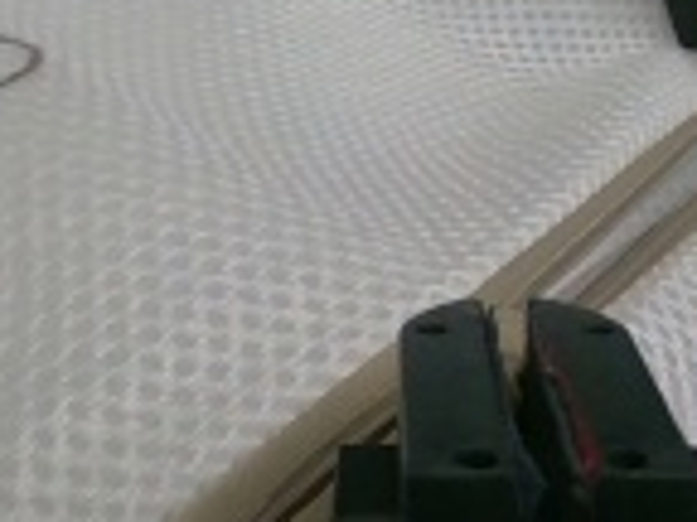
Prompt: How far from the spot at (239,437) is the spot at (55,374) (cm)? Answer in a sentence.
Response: The segment joining the spot at (55,374) and the spot at (239,437) has a length of 3.3 cm.

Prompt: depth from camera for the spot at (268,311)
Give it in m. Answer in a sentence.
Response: The spot at (268,311) sits 0.163 m from the camera.

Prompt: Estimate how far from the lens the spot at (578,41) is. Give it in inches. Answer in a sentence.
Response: Measured from the camera, the spot at (578,41) is 10.0 in away.

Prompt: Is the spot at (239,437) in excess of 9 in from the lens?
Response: No.

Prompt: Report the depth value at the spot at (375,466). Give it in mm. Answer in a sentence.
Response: The distance from the camera to the spot at (375,466) is 92 mm.

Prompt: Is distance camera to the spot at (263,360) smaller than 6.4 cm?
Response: No.

